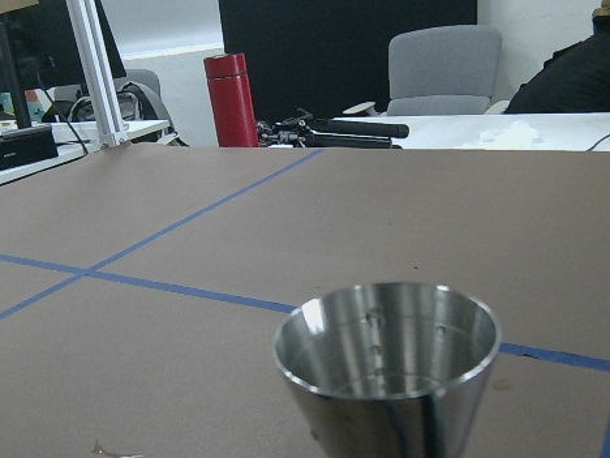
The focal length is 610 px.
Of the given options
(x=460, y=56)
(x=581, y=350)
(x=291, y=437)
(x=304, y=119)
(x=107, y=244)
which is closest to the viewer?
(x=291, y=437)

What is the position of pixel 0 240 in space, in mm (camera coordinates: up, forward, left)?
(-12, 614, 309)

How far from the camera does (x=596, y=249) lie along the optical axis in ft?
1.380

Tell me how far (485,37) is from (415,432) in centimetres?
230.4

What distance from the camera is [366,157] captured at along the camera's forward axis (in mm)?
740

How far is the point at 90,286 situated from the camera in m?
0.476

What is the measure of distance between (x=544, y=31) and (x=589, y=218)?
2120 millimetres

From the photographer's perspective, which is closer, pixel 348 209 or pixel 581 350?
pixel 581 350

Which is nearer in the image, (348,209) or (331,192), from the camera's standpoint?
(348,209)

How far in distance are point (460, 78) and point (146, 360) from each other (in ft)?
7.053

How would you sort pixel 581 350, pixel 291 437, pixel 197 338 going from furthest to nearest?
1. pixel 197 338
2. pixel 581 350
3. pixel 291 437

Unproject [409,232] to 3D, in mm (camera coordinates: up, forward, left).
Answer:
(-3, 496, -86)

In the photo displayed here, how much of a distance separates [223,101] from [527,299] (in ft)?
2.185

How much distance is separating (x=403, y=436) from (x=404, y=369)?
0.106 ft

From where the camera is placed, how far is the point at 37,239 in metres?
0.604

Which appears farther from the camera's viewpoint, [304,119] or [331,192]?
[304,119]

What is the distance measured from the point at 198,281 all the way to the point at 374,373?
1.073ft

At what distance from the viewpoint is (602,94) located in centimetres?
135.2

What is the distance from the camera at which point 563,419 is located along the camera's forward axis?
265 millimetres

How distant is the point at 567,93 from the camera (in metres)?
1.346

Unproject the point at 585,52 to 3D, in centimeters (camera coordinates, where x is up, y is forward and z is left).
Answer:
(39.6, 139.3, -63.3)

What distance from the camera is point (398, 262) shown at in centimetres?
44.4

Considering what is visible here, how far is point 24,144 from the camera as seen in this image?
4.968ft
